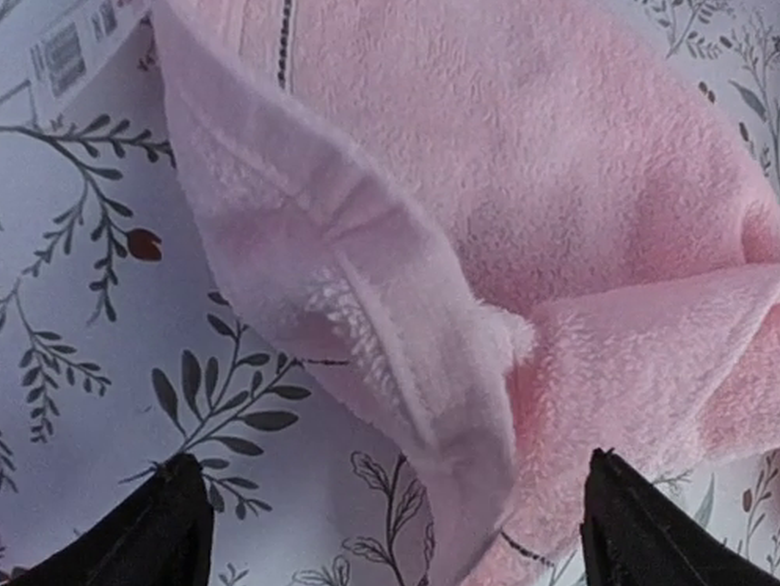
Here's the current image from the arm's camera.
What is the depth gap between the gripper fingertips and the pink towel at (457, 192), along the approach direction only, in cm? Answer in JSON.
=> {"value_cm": 8.6}
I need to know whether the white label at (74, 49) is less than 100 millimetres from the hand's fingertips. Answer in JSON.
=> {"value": false}
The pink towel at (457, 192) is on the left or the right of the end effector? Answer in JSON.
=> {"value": "right"}
